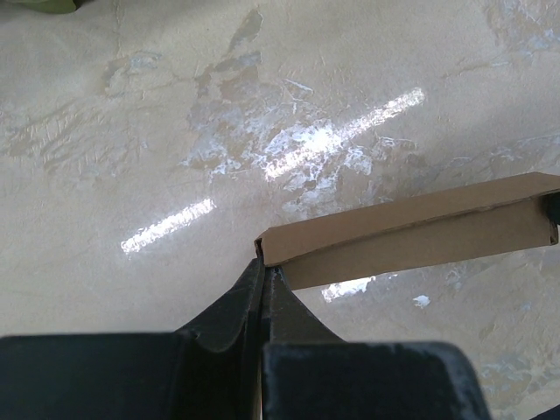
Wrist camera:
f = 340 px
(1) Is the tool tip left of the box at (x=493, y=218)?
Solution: yes
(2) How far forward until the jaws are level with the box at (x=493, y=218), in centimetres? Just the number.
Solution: 1.3
